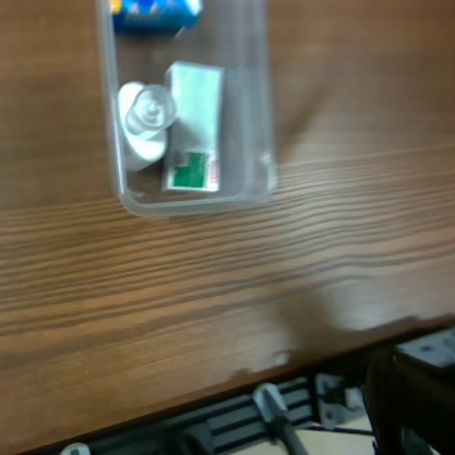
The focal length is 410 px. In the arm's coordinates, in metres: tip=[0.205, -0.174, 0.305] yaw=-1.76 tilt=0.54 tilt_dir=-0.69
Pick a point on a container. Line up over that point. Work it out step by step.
Container: at (224, 43)
Going straight down, the gripper lands at: (79, 265)
Error right in the image ≈ 0.147 m
Error up in the image ≈ 0.234 m
Image right, in the arm's axes = (cos(yaw), sin(yaw)) = (cos(-1.76), sin(-1.76)) = (-0.188, -0.982)
Image up, in the arm's axes = (-sin(yaw), cos(yaw)) = (0.982, -0.188)
Move = error right × image right + error up × image up = 0.147 × (-0.188, -0.982) + 0.234 × (0.982, -0.188) = (0.202, -0.188) m
New position = tip + move = (0.205, -0.174) + (0.202, -0.188) = (0.407, -0.362) m
Distance to move = √(0.202² + (-0.188)²) = 0.276 m
Lined up before moving (within 0.02 m)? 0.276 ≥ 0.02, so no
